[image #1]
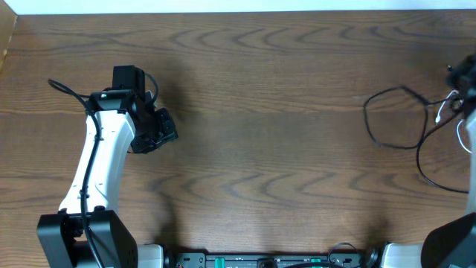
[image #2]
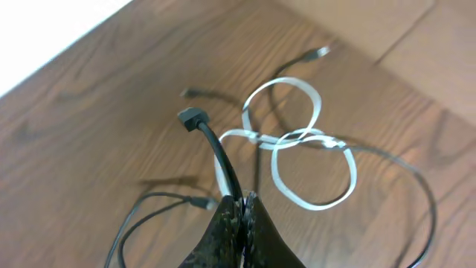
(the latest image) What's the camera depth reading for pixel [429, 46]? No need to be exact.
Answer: Roughly 335 mm.
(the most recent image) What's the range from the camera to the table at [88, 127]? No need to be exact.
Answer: Roughly 361 mm.
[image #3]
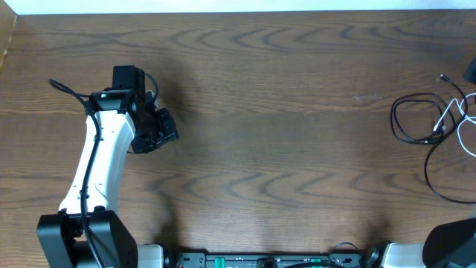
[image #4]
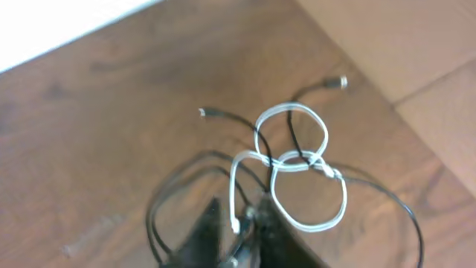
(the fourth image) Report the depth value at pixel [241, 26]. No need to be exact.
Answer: Roughly 456 mm.
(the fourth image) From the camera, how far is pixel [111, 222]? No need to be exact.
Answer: Roughly 337 mm.
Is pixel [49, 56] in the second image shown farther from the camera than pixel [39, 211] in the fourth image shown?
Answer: Yes.
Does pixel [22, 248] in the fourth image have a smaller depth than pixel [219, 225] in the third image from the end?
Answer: No.
